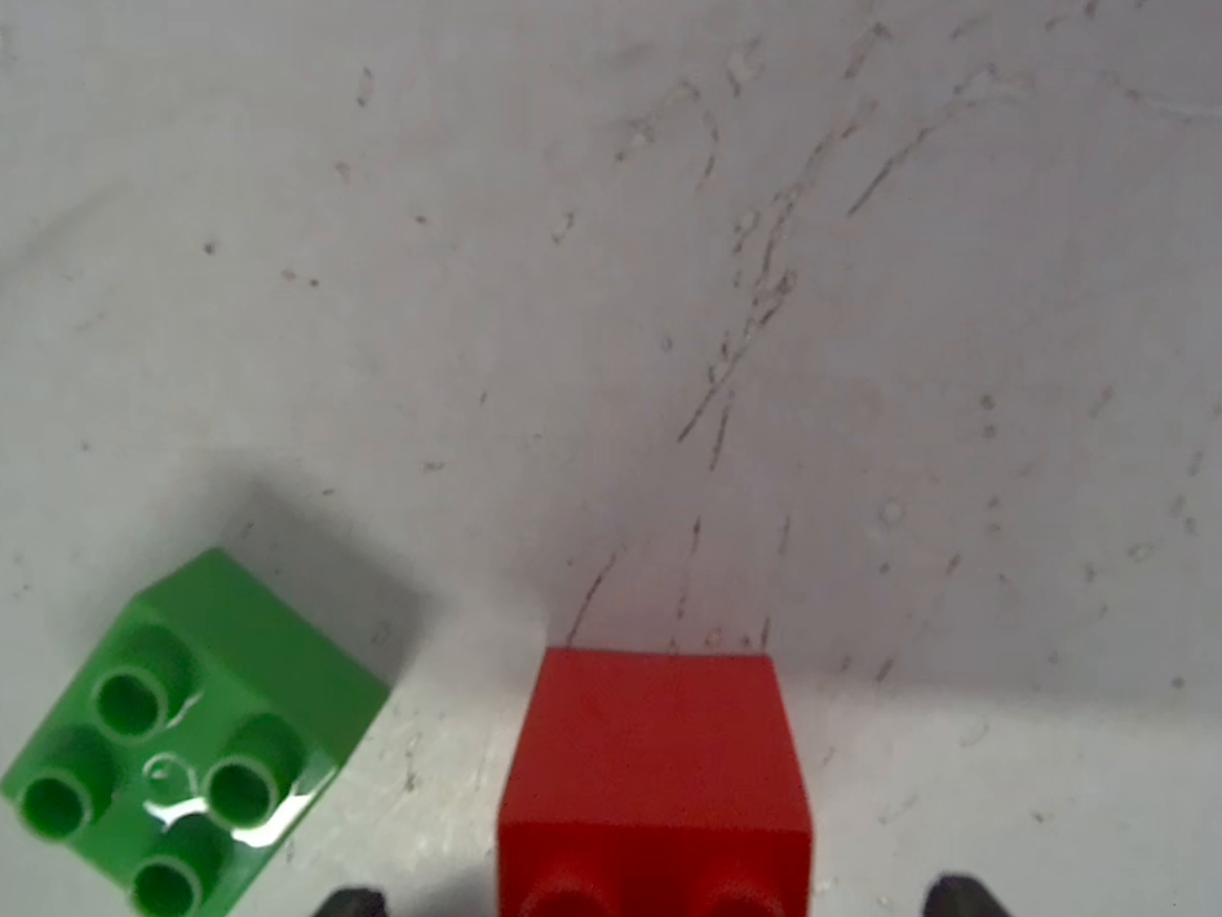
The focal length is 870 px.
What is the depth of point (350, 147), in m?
0.114
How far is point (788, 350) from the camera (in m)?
0.117
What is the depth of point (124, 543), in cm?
12.4
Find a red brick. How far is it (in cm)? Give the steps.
Pixel: (651, 887)
Opposite edges: (498, 886), (809, 891)
Size in the image = sqrt((809 - 498)^2 + (891 - 886)^2) = 311 px
Actual size ≈ 3.1 cm
Distance from the camera = focal length * actual size / size in the image = 870 * 3.1 / 311 = 8.7 cm
